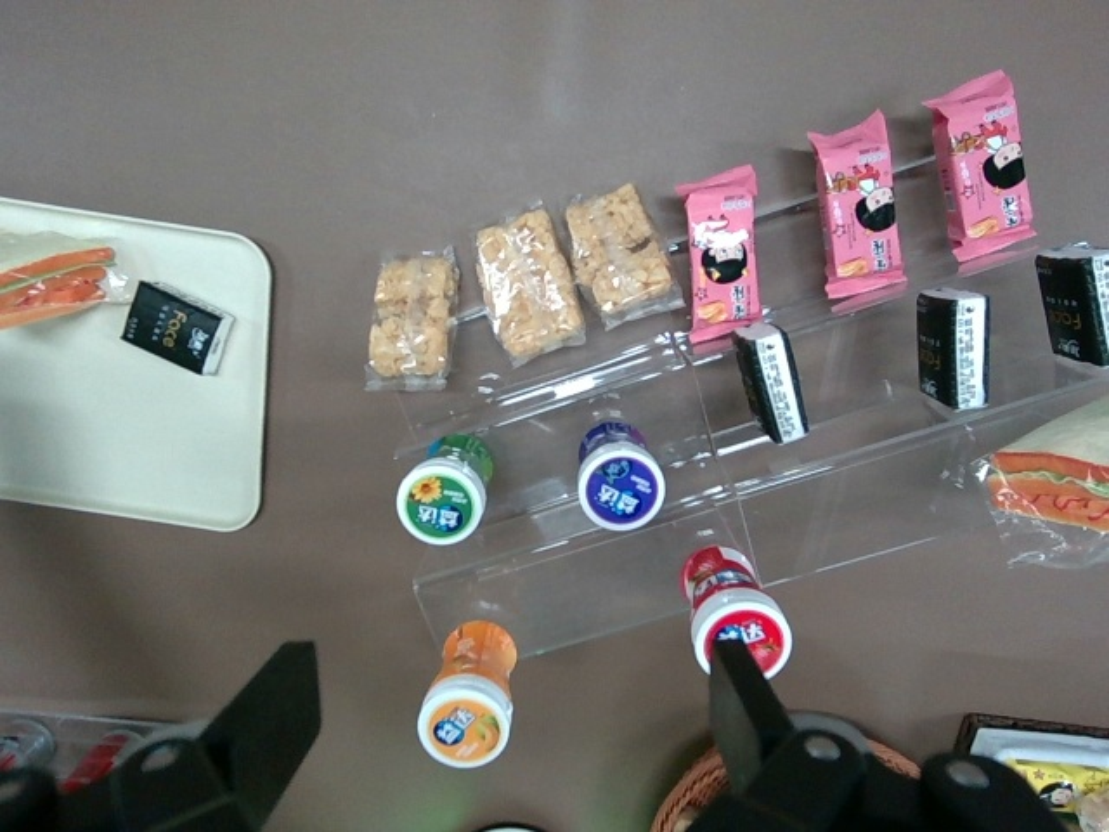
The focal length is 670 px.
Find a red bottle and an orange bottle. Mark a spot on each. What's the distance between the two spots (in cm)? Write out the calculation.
Red bottle: pixel (742, 624), depth: about 37.7 cm
Orange bottle: pixel (468, 694), depth: about 38.7 cm
Offset across the image: about 16.2 cm
Depth offset = 38.7 - 37.7 = 1.0 cm
Total distance = sqrt(offset across the image^2 + depth offset^2) = sqrt(16.2^2 + 1.0^2) = 16.2 cm
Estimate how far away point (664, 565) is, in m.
0.611
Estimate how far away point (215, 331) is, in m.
0.545
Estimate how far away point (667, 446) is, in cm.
58.2
